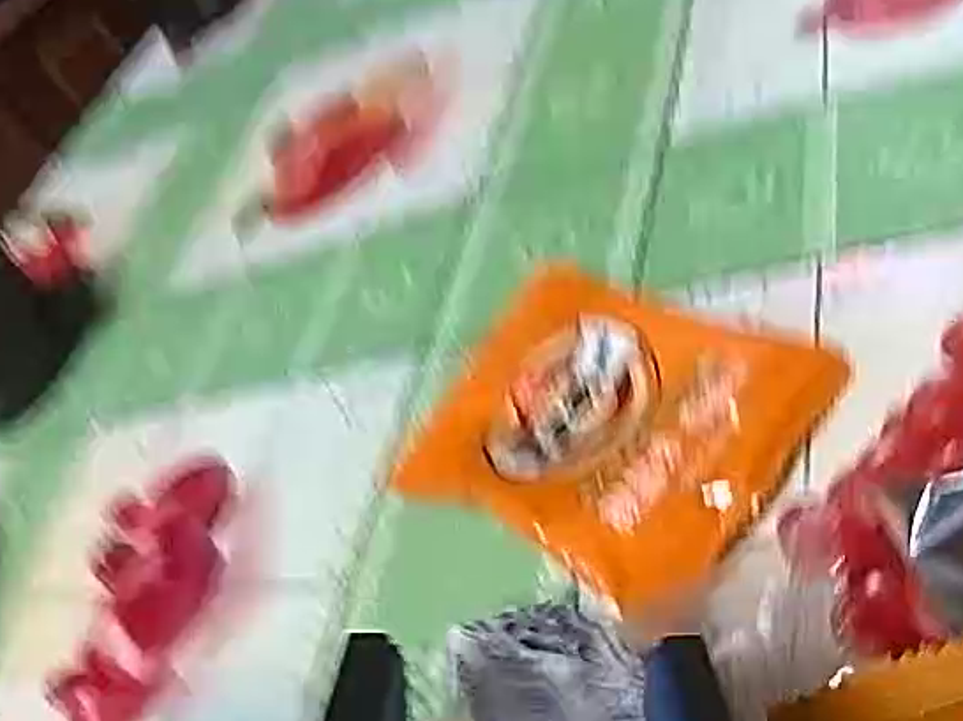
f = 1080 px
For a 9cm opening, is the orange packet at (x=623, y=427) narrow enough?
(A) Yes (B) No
A
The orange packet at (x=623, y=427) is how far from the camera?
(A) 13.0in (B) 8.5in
B
